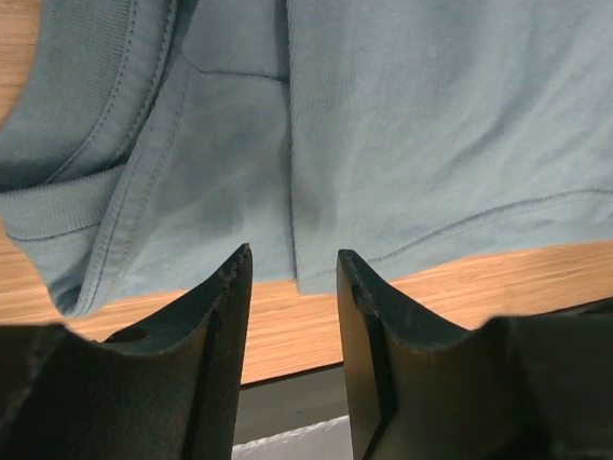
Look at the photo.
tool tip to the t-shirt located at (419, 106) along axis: 28 mm.
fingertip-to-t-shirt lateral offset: Right by 39 mm.
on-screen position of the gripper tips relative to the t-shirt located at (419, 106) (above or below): Below.
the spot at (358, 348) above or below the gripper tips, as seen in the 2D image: Below.
